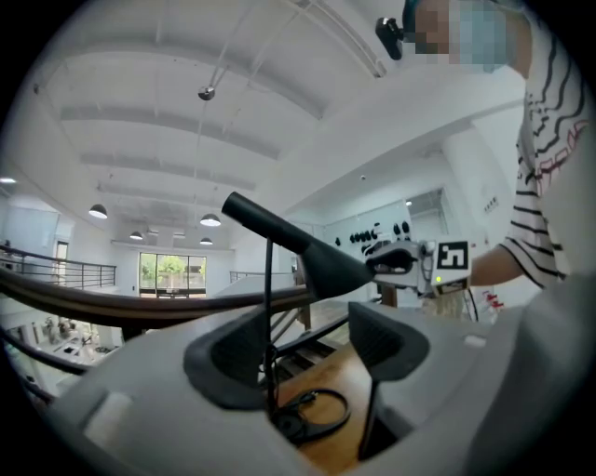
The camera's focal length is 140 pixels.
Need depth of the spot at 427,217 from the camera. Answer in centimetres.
319.4 centimetres

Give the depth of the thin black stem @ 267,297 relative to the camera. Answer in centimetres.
21.0 centimetres

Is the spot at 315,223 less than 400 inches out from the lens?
yes

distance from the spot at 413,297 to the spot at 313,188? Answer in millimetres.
3136 millimetres

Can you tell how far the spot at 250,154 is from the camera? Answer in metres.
3.049 metres

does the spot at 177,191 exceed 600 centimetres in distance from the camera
no

